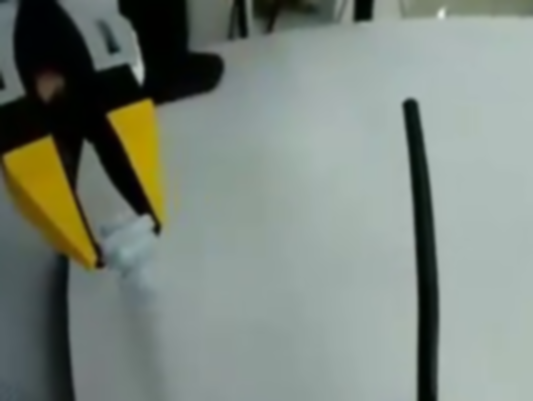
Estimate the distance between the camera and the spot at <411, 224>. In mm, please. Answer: Somewhere near 281mm.
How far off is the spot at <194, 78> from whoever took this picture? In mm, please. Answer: Roughly 417mm.
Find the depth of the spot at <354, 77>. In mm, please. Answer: I'd estimate 420mm.
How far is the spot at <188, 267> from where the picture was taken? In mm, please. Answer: The depth is 281mm.
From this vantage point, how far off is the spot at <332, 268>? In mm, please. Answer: Close to 265mm.
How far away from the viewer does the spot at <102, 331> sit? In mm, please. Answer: The camera is 254mm from the spot at <102, 331>.
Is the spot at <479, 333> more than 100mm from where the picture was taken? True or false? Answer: True
